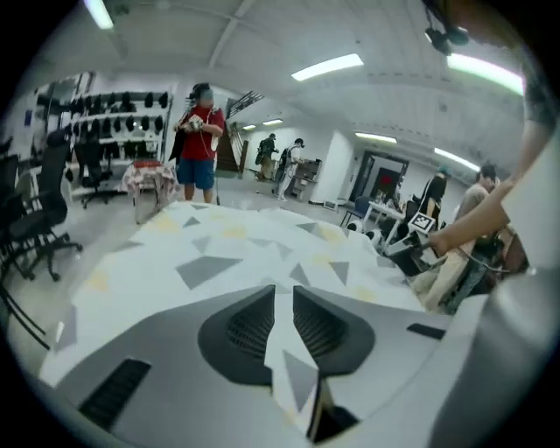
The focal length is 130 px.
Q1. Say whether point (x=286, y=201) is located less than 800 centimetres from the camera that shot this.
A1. Yes

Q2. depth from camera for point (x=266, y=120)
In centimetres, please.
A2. 458.6 centimetres

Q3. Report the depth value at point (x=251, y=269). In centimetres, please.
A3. 24.5 centimetres

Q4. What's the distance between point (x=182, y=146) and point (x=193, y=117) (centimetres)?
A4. 38.5 centimetres

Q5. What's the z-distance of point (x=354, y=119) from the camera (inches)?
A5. 115.0 inches

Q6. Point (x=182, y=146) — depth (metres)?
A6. 1.171 metres

